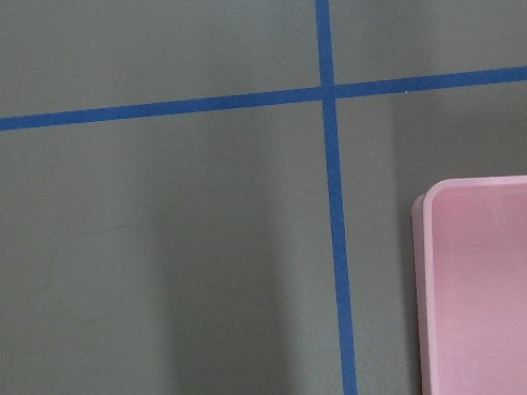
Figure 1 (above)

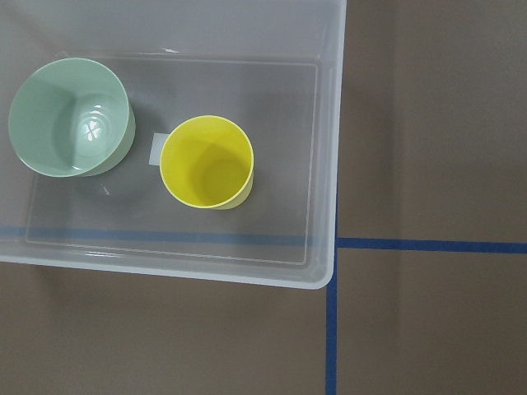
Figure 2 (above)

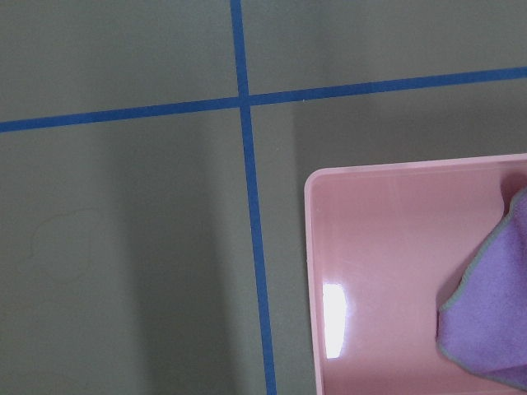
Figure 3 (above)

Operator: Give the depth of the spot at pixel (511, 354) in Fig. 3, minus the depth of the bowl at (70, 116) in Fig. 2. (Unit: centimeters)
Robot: -5.6 centimetres
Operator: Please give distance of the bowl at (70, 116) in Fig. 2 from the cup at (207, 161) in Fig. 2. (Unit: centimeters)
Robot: 16.6 centimetres
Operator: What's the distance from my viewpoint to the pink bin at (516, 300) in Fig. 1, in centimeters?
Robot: 35.0 centimetres
